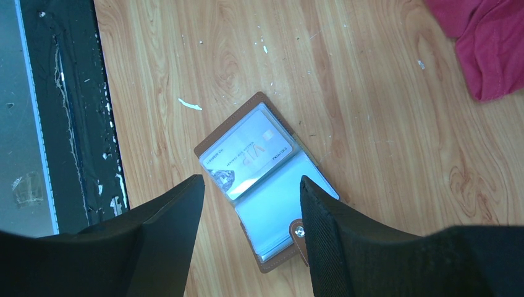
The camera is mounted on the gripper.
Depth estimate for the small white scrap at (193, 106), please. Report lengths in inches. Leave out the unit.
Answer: 12.2
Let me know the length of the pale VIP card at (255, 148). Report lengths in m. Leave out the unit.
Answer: 0.085
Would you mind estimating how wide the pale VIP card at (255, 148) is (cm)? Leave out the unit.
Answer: 5.5
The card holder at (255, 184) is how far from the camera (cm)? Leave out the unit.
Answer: 27.6
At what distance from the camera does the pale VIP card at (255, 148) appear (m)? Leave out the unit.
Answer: 0.274
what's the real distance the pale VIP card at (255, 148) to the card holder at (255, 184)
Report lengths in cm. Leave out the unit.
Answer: 3.7
